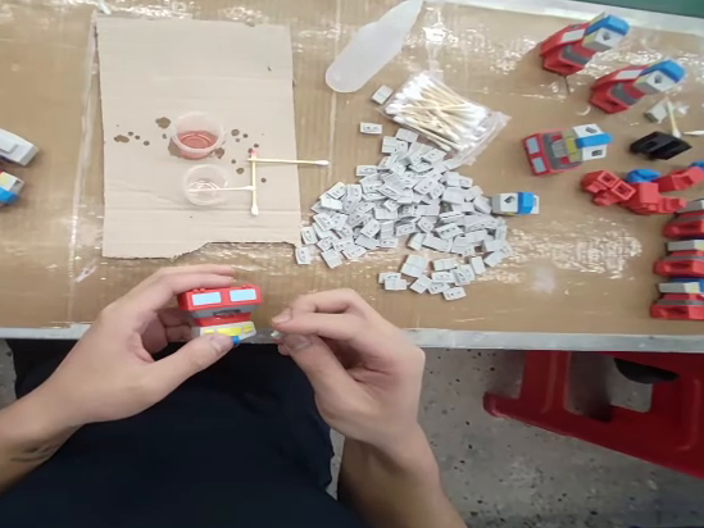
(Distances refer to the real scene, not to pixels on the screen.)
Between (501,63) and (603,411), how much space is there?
62.60 inches

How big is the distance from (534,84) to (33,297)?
50.0cm

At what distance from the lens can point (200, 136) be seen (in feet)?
0.870

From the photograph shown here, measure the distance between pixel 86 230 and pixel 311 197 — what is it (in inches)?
7.23

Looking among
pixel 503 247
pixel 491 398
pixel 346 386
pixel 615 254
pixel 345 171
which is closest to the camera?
pixel 346 386

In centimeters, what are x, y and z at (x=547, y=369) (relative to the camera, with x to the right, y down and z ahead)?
(45.6, 35.3, 125.8)

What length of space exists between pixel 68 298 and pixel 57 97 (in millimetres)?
208

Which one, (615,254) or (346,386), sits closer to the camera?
(346,386)

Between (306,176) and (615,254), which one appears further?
(615,254)

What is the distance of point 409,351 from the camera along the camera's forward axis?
23.2cm

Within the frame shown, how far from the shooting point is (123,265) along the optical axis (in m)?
0.270

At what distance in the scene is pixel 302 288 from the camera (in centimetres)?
33.4

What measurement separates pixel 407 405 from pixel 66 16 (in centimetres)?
43.1

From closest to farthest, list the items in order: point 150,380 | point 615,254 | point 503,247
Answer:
point 150,380, point 503,247, point 615,254

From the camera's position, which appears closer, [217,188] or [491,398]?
[217,188]

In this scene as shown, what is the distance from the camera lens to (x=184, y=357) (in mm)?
203

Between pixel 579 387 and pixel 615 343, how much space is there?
1194 millimetres

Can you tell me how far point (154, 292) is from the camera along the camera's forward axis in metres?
0.208

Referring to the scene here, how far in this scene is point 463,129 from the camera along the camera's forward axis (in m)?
0.382

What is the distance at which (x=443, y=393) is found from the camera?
4.250 ft

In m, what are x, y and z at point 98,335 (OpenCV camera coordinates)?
(-0.136, 0.054, 0.193)

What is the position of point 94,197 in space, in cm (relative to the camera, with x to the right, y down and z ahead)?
(-19.0, -6.7, 26.0)

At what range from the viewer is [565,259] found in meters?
0.450
